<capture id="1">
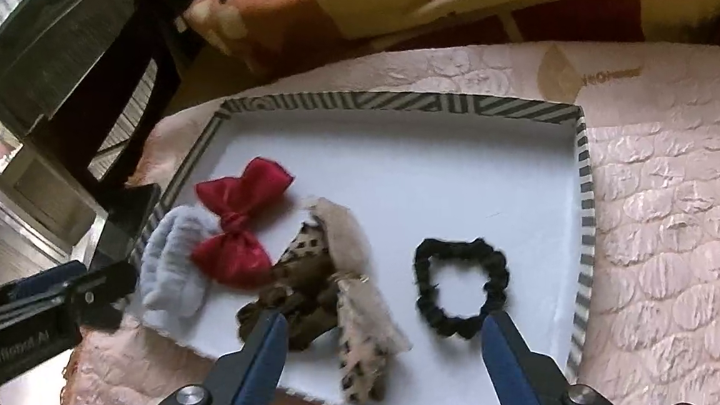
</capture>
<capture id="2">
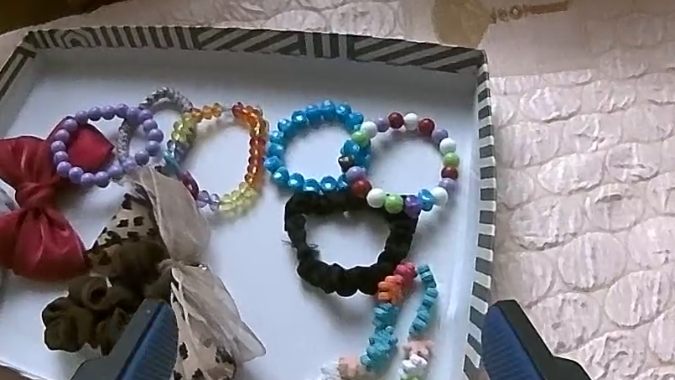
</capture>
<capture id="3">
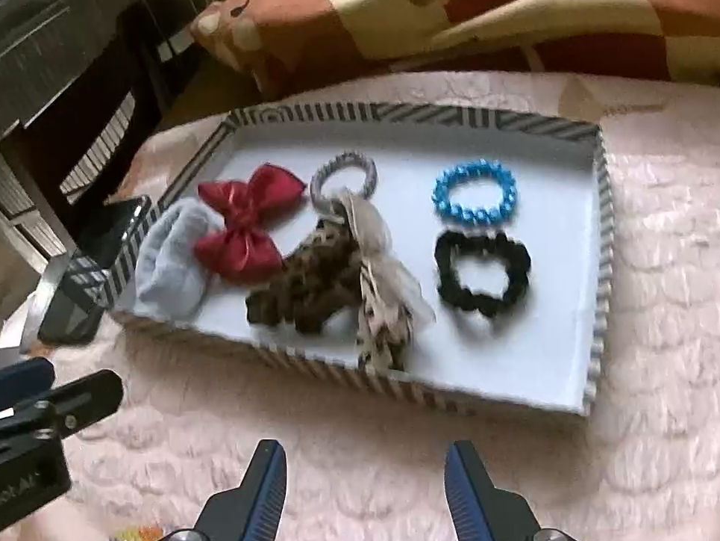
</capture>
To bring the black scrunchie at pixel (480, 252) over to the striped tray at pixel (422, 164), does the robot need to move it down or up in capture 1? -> Up.
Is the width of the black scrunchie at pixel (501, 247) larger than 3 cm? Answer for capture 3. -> Yes.
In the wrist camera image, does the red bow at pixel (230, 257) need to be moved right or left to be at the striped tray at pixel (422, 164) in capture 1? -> Right.
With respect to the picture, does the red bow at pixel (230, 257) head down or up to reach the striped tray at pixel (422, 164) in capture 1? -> Up.
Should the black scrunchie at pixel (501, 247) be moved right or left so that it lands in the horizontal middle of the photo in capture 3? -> Left.
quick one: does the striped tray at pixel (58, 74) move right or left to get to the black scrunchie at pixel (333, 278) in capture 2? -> Right.
